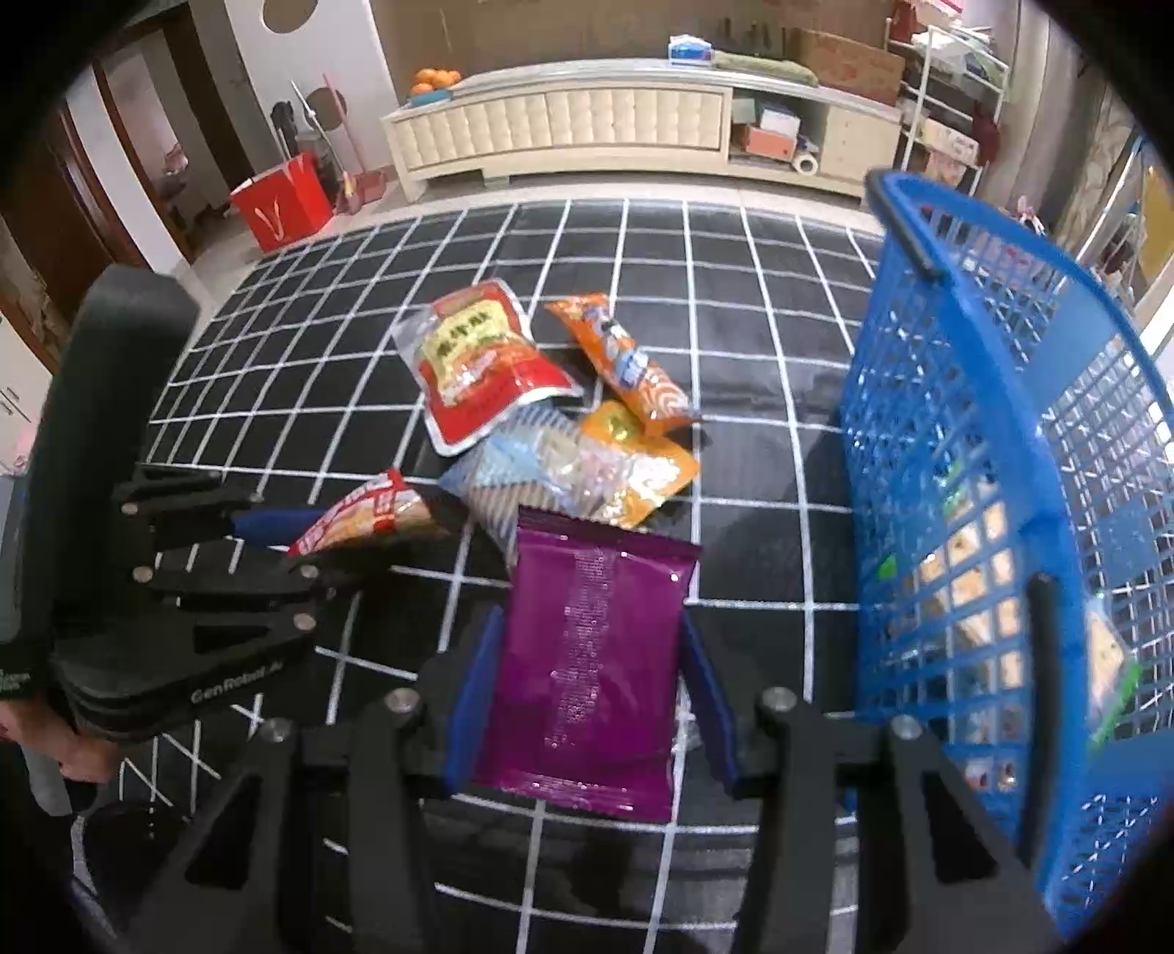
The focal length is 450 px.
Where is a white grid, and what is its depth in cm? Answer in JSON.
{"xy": [540, 816], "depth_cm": 14.2}
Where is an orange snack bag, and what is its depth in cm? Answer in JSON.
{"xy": [662, 409], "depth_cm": 19.9}
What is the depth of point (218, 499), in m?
0.133
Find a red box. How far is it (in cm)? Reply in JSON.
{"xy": [283, 203], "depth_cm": 117.6}
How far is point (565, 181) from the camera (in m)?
1.224
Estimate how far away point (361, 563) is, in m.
0.155
